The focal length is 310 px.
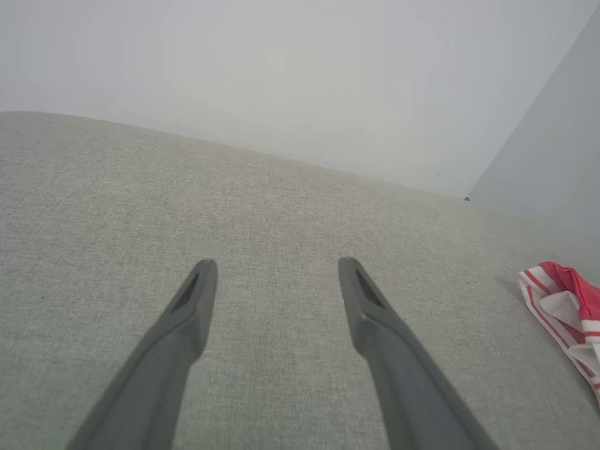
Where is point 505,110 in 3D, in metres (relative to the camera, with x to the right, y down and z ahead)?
(0.424, -0.238, 0.638)

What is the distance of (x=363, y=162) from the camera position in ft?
2.250

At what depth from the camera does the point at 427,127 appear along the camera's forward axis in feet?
2.128

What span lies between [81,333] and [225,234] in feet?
0.383

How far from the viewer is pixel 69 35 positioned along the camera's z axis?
0.479 meters

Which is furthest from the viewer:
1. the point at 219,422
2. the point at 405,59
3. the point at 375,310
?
the point at 405,59

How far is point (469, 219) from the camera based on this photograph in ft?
1.309

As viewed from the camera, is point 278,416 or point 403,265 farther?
point 403,265

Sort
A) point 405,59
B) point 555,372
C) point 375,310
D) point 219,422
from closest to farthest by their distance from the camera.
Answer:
point 375,310, point 219,422, point 555,372, point 405,59

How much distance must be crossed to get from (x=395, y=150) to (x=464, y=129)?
5.77 inches

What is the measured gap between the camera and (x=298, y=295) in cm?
21.8

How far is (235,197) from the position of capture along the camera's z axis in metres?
0.293

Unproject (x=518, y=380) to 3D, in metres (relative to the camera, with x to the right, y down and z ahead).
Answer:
(0.152, 0.108, 0.219)

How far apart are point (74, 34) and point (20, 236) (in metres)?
0.482

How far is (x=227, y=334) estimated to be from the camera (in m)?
0.184

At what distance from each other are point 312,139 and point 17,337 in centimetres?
57.6

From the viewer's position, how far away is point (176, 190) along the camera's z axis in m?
0.279

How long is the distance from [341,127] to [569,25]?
451 millimetres

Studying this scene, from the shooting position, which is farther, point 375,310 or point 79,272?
point 79,272

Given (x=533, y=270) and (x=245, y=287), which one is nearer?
(x=245, y=287)

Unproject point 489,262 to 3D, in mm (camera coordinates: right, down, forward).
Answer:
(193, 38, 321)

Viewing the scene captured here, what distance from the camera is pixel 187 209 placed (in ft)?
0.855

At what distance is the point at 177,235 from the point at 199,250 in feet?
0.077
